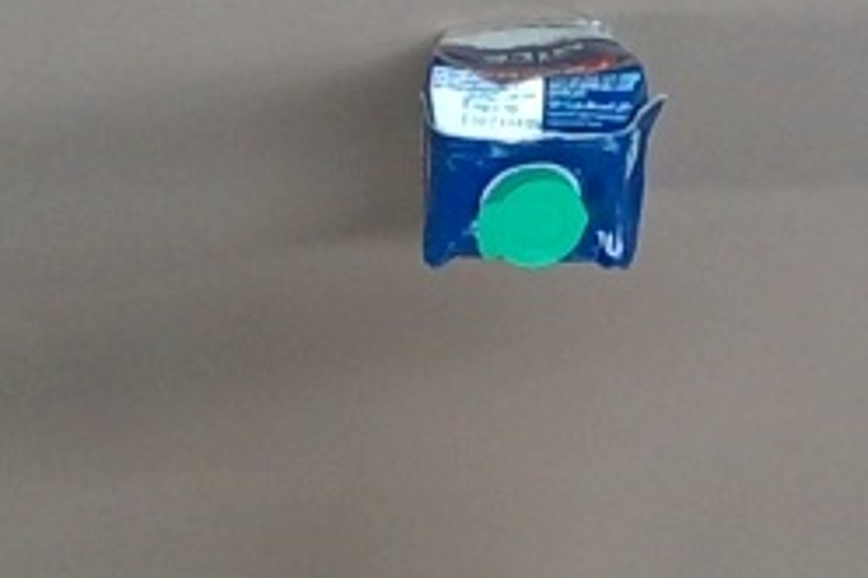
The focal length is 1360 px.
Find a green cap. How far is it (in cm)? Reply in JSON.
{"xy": [526, 211], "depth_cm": 42.1}
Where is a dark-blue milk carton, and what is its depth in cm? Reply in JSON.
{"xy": [537, 106], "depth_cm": 41.7}
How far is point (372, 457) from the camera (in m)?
0.663
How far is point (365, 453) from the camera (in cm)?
66.3
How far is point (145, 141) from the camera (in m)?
0.629
